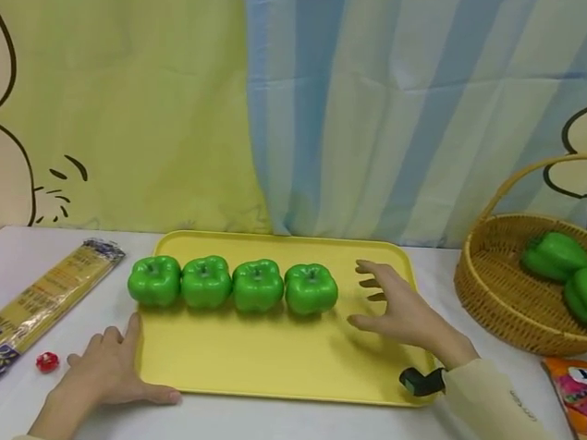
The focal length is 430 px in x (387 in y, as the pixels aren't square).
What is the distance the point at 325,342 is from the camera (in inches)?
24.63

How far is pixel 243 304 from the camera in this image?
596 mm

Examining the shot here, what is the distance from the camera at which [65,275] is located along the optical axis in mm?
632

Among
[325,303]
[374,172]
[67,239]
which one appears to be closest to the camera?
[325,303]

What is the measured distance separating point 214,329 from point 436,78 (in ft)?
1.55

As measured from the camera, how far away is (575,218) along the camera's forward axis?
770mm

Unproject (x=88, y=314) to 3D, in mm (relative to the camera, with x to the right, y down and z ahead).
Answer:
(-302, 155, 608)

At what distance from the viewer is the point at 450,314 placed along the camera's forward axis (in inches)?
26.82

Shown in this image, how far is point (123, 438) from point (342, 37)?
0.59 m

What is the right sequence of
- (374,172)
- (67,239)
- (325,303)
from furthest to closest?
(67,239), (374,172), (325,303)

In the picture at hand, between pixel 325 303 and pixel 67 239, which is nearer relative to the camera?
pixel 325 303

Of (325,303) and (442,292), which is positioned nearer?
(325,303)

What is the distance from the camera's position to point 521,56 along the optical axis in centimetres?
57.9

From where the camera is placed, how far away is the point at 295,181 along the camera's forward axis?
645 mm

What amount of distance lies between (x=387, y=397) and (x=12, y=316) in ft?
1.72

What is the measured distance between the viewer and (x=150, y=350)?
579 millimetres

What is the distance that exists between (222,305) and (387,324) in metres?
0.24

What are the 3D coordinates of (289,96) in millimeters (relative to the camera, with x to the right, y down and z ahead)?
(-6, -172, 552)

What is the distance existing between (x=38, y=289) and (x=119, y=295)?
11.5 cm

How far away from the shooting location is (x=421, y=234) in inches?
30.11

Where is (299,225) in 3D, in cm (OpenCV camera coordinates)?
(0.8, 1.1, 74.3)

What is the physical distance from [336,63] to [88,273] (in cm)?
49.0

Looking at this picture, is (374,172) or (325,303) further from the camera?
(374,172)
